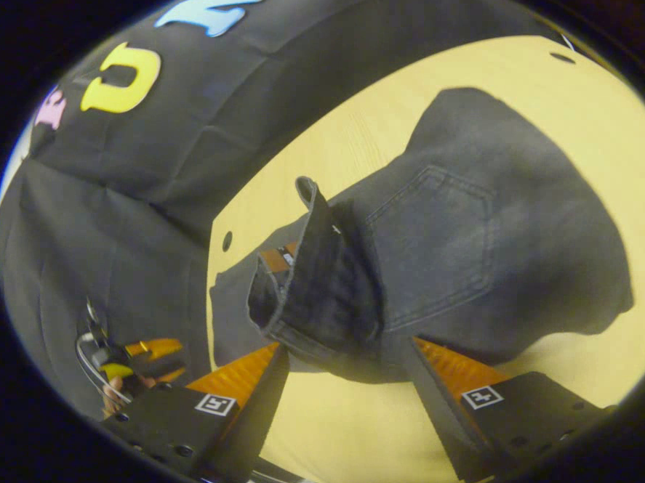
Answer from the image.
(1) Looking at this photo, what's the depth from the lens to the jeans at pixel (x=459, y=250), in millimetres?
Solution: 128 mm.
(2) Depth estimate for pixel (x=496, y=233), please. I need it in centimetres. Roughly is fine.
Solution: 11 cm.
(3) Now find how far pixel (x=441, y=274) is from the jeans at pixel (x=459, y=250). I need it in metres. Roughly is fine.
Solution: 0.02 m.
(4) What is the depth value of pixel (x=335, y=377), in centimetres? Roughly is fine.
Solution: 22 cm.
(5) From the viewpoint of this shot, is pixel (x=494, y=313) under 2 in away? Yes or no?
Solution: No.
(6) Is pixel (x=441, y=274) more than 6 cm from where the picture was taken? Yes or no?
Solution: Yes.
